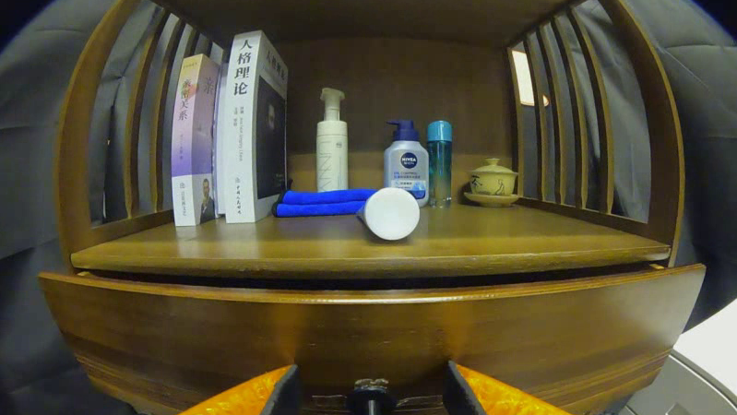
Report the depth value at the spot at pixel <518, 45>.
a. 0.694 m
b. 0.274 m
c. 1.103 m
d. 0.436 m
d.
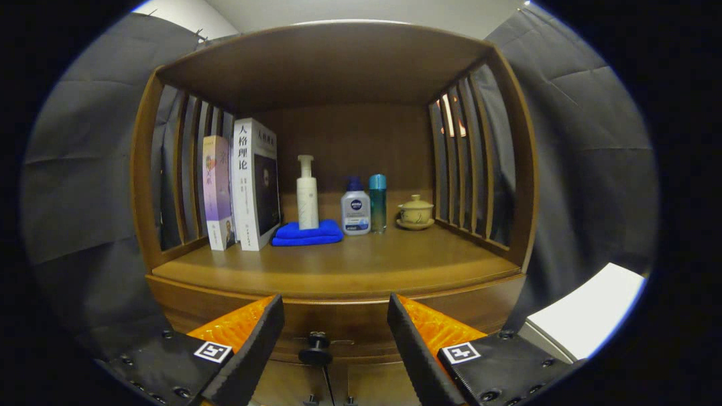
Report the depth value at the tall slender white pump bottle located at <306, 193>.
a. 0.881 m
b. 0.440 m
b.
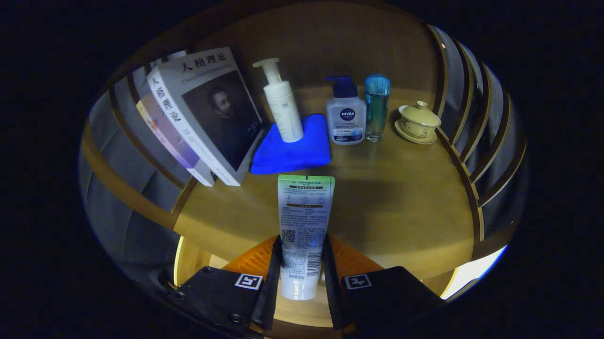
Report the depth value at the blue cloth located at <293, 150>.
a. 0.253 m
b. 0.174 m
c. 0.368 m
a.
